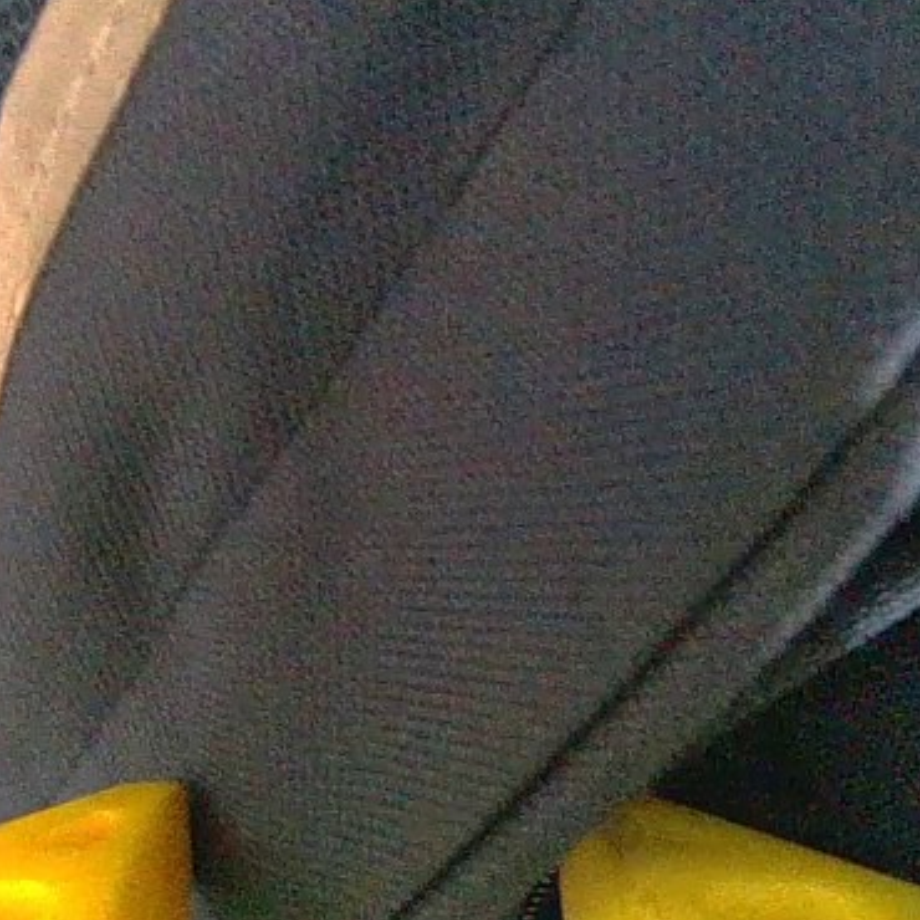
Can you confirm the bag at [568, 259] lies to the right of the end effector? Yep.
